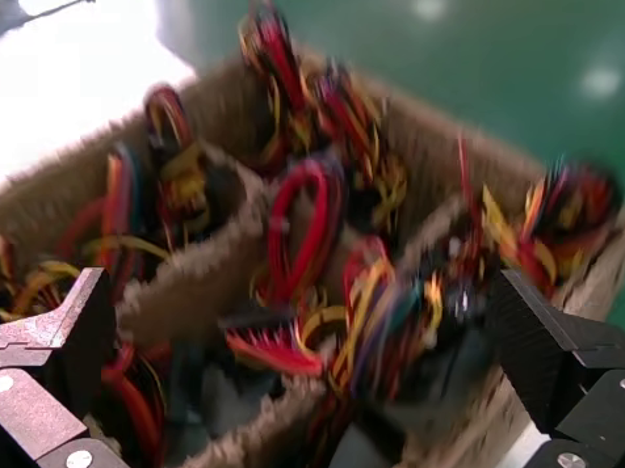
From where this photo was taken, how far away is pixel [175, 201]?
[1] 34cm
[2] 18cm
1

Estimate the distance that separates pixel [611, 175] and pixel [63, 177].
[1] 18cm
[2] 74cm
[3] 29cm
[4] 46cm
3

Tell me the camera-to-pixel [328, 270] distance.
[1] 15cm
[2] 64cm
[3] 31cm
3

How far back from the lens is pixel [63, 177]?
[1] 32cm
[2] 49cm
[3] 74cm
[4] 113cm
1

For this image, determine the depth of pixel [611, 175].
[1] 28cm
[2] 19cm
1

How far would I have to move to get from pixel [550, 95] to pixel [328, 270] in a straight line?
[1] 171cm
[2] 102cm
1

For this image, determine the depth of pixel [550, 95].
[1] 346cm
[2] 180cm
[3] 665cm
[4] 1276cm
2

